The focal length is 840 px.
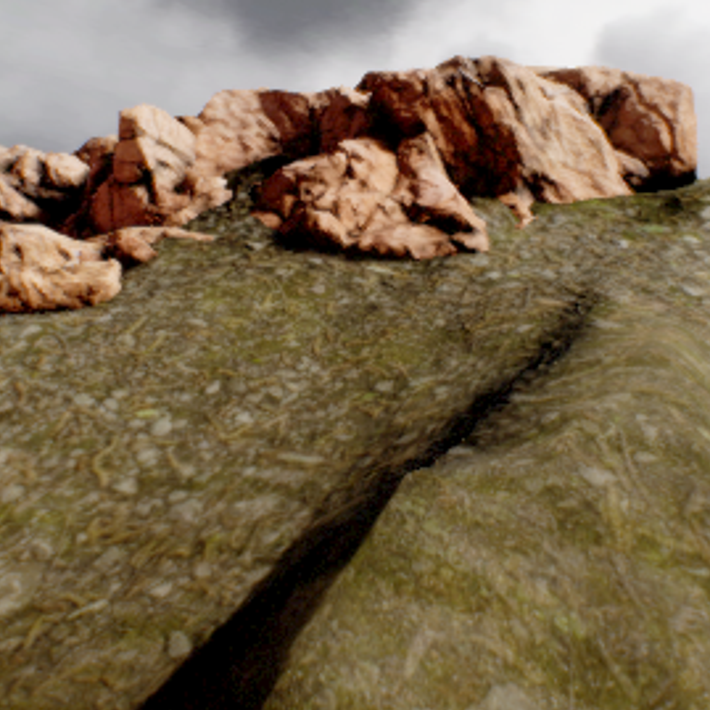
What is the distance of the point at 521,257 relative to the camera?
4735cm

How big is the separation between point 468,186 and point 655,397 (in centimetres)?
3473

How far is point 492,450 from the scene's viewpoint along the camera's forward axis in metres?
21.5

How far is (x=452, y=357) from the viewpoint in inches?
1407

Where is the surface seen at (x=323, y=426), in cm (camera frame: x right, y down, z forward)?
(-110, 234, 3185)

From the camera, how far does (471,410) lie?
27831 mm

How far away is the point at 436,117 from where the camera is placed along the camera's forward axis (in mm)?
55435

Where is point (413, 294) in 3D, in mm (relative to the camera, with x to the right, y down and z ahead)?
(3080, -3429, 43921)

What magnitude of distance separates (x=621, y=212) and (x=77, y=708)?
45.1m

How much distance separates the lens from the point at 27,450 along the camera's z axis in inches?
1249

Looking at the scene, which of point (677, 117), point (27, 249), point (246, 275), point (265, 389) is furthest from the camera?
point (677, 117)

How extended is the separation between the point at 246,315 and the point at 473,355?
40.4 feet

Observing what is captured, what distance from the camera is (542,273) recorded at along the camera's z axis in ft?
147

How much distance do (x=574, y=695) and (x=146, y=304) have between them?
31989 millimetres

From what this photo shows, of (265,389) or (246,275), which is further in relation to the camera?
(246,275)

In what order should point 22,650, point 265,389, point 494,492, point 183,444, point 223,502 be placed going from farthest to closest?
point 265,389 → point 183,444 → point 223,502 → point 22,650 → point 494,492

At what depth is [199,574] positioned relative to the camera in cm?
2409

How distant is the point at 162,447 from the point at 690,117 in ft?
162

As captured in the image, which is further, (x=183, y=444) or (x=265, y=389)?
(x=265, y=389)

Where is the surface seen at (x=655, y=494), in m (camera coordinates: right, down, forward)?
(6.61, 2.90, 18.96)

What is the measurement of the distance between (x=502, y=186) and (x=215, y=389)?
2848 cm

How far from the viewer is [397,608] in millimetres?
15580
